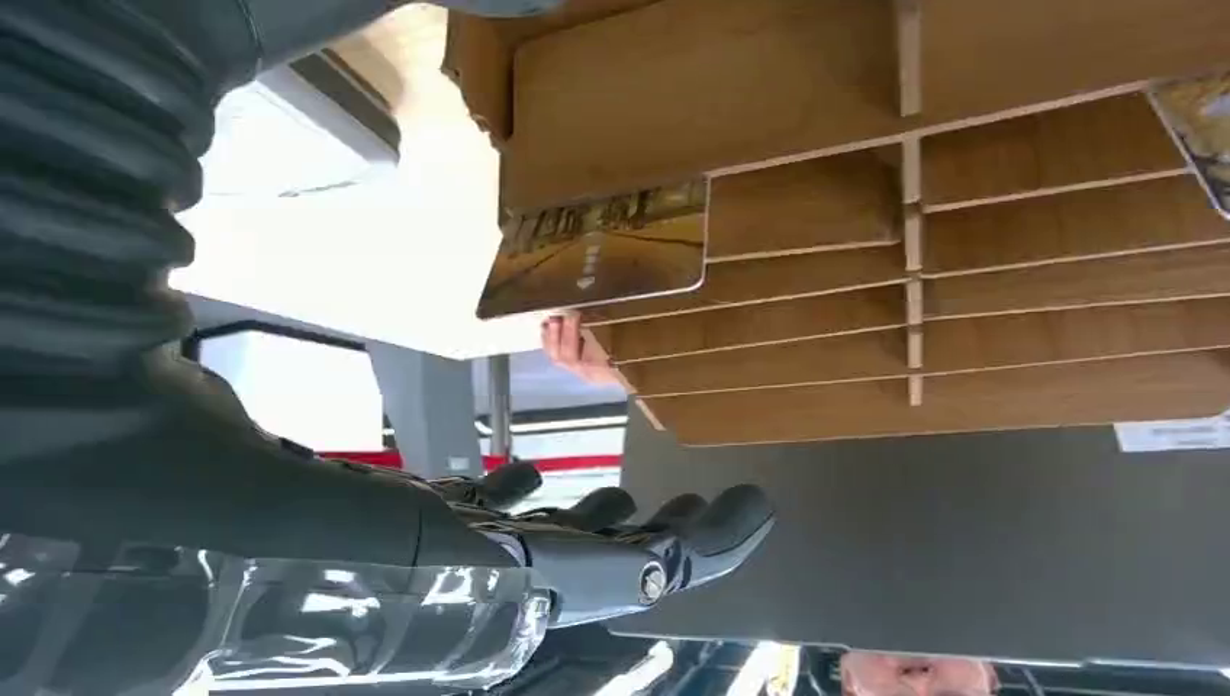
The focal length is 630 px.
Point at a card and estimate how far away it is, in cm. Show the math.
Pixel: (595, 250)
Opposite edges: (493, 268), (705, 232)
Apparent span = sqrt((705 - 493)^2 + (268 - 232)^2) = 215 px
Physical span: about 5.2 cm
Distance = focal length * physical span / apparent span = 630 * 5.2 / 215 = 15.2 cm
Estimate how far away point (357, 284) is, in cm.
47.4
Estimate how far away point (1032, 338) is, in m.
0.202
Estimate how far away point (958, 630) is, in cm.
29.6
